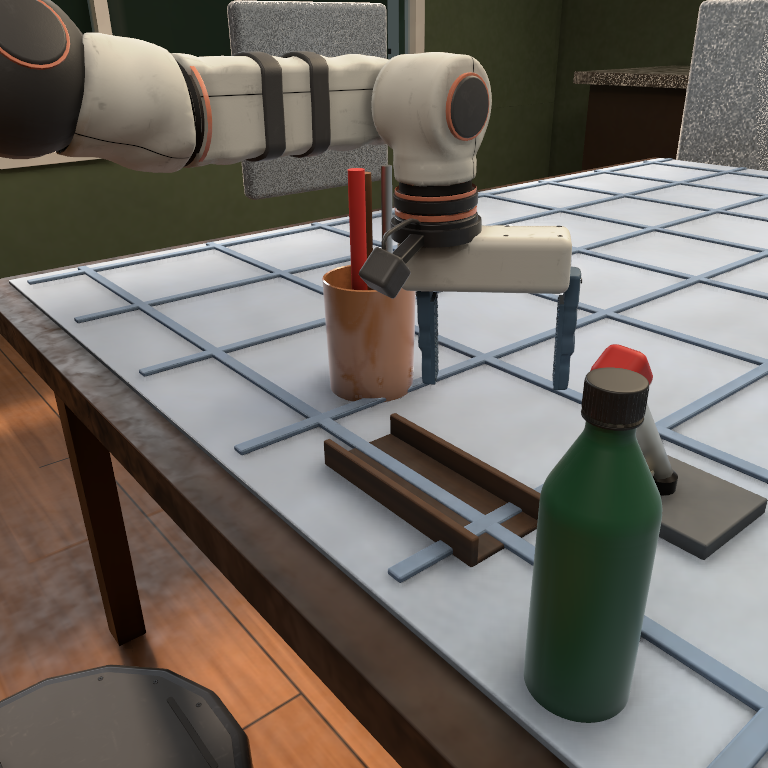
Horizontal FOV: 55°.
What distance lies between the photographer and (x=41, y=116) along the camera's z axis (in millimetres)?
371

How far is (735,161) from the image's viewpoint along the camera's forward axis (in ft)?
7.844

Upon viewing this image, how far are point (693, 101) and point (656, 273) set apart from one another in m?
1.525

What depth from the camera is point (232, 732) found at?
1.060 metres

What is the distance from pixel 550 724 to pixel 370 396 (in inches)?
17.36

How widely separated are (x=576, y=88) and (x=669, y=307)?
4.561 meters

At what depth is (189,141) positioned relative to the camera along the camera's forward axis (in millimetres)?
423

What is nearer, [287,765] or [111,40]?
[111,40]

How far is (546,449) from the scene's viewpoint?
0.725 meters

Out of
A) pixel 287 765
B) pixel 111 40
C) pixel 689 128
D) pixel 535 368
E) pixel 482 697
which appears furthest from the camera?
pixel 689 128

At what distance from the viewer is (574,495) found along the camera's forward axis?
1.265 feet

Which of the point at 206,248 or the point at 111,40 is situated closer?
the point at 111,40

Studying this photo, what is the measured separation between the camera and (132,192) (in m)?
3.591

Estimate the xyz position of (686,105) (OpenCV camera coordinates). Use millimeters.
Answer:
(1023, -941, 2466)

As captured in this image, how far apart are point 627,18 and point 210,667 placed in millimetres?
4735

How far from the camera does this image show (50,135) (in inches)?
15.11

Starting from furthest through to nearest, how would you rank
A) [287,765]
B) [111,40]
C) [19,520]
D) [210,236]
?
[210,236], [19,520], [287,765], [111,40]

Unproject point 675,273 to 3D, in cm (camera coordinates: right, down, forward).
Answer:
(49.0, -18.6, 122.7)

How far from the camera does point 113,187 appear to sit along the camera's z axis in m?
3.526

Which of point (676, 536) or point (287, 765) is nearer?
point (676, 536)

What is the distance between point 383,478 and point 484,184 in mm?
4768

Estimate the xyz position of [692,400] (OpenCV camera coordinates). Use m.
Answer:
(0.346, 0.018, 0.817)

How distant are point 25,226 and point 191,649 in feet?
8.327
